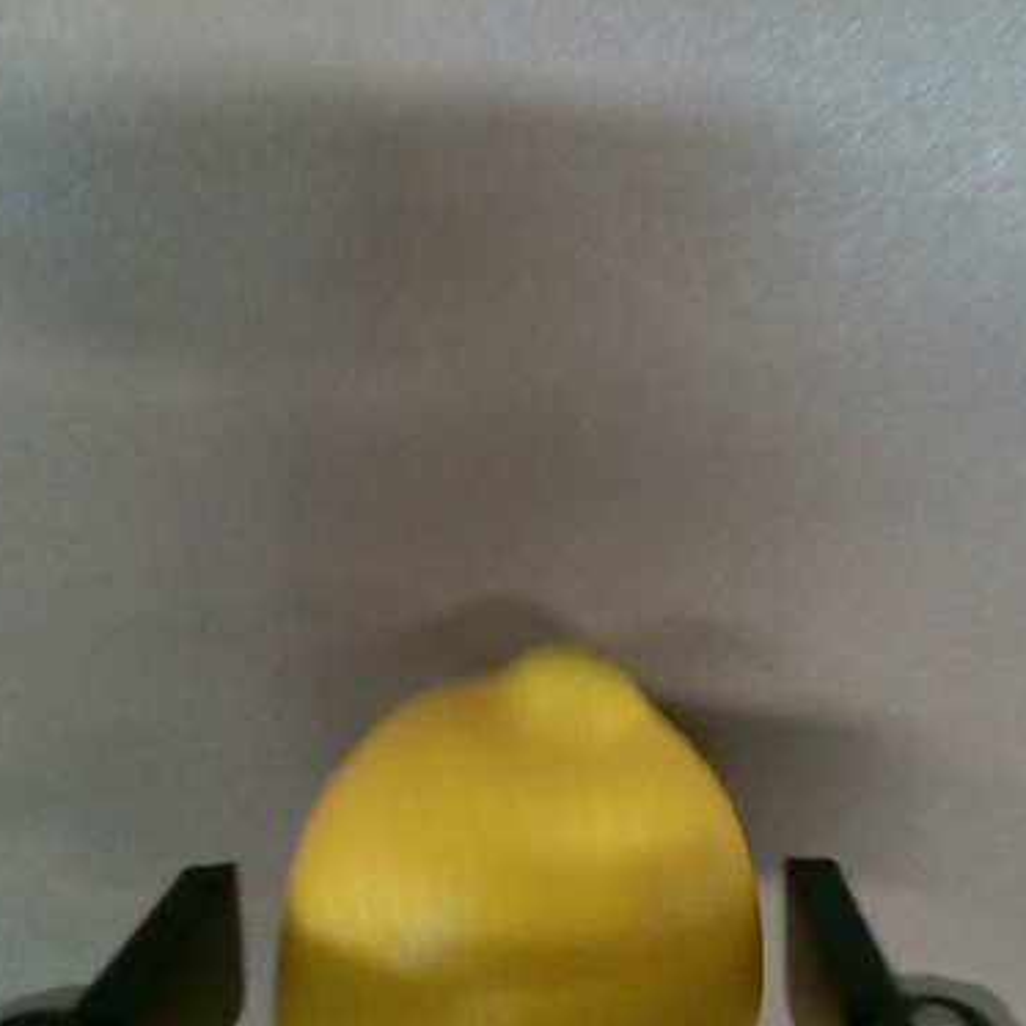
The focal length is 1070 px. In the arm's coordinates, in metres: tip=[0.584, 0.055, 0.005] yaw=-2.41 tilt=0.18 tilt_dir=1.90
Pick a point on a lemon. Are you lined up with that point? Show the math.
Lemon: at (524, 928)
Where the gripper would land: (521, 843)
Error right in the image ≈ 0.006 m
Error up in the image ≈ 0.023 m (measured parallel to the ground, though from here the point appears below the landing spot)
Image right, in the arm's axes = (cos(yaw), sin(yaw)) = (cos(-2.41), sin(-2.41)) = (-0.744, -0.668)
Image up, in the arm's axes = (-sin(yaw), cos(yaw)) = (0.668, -0.744)
Move = error right · image right + error up · image up = 0.006 · (-0.744, -0.668) + 0.023 · (0.668, -0.744) = (0.011, -0.021) m
Target = tip + move = (0.584, 0.055) + (0.011, -0.021) = (0.595, 0.034) m
Distance to move = √(0.011² + (-0.021)²) = 0.024 m
Lined up (within 0.02 m)? 0.024 ≥ 0.02, so no
